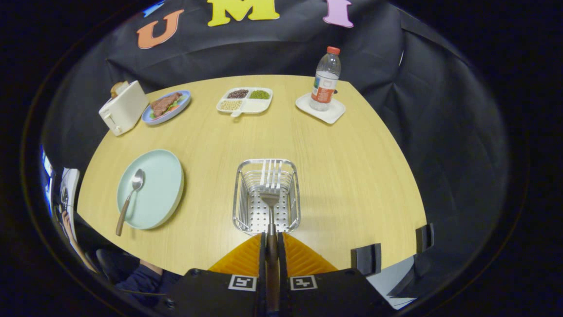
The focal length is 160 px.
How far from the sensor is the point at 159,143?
34.9cm

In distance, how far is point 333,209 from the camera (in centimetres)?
26.0

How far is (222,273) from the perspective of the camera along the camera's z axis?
0.06m

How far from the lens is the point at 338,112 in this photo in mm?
437

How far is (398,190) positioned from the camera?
293mm

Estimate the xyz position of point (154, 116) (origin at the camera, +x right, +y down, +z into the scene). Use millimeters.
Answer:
(-450, -184, 404)

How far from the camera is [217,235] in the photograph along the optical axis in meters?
0.22

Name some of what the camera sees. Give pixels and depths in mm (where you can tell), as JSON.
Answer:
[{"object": "white square coaster", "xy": [320, 109], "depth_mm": 433}, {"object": "round pale-green plate", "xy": [150, 188], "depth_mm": 250}, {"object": "wooden-handled metal spoon", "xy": [129, 199]}, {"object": "clear red-capped plastic bottle", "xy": [325, 80]}, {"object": "perforated floor", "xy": [256, 213], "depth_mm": 237}]

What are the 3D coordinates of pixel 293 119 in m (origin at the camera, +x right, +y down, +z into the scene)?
(0.032, -0.123, 0.419)

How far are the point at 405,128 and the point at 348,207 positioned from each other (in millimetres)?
772

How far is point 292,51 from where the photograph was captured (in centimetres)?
61.6

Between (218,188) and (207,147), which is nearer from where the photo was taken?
(218,188)

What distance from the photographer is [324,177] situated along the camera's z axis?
0.31m

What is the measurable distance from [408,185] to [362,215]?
7.60 inches

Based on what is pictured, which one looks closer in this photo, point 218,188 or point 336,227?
point 336,227

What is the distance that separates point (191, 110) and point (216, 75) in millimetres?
426

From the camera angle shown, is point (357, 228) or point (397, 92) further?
point (397, 92)

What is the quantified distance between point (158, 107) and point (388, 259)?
0.82m
